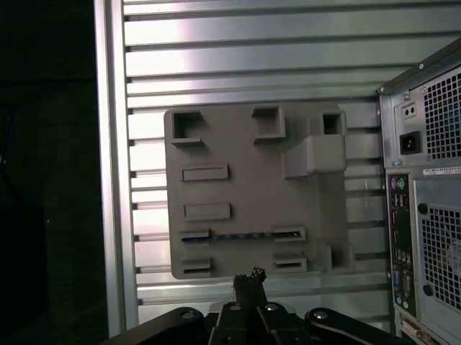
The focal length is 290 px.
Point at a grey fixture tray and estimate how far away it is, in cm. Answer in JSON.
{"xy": [242, 215], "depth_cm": 34.8}
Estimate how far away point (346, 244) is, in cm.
32.0
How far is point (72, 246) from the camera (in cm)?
116.2
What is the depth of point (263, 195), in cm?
34.9
